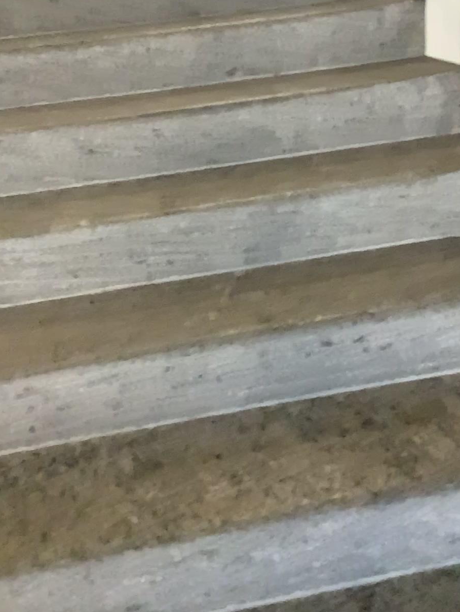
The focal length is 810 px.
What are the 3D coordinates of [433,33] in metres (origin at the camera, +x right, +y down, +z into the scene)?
(0.57, -0.77, 2.21)

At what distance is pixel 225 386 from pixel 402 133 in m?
0.86

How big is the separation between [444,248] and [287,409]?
0.51 metres

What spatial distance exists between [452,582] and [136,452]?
0.54 m

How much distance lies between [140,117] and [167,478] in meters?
0.92

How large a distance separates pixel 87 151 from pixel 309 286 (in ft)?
2.10

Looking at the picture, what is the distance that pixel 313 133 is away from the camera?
6.24 feet

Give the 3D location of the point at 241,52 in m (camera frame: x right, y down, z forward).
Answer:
(0.03, -0.68, 2.12)

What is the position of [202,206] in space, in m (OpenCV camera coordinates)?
(-0.06, -0.21, 1.66)

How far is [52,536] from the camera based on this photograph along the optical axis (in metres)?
1.21

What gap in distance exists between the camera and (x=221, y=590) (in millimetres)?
1247

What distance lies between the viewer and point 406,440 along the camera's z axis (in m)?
1.33

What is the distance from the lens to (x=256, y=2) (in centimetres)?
233

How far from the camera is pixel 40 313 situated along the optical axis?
157cm

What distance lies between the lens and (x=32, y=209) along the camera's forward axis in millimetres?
1733

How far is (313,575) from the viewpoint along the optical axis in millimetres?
1258

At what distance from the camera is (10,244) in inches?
62.9
